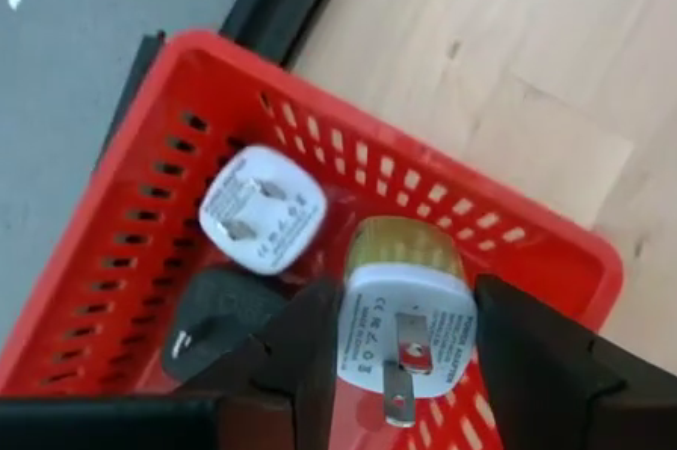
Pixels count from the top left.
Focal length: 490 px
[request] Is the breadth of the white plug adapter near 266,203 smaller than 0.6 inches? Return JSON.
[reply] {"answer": false}
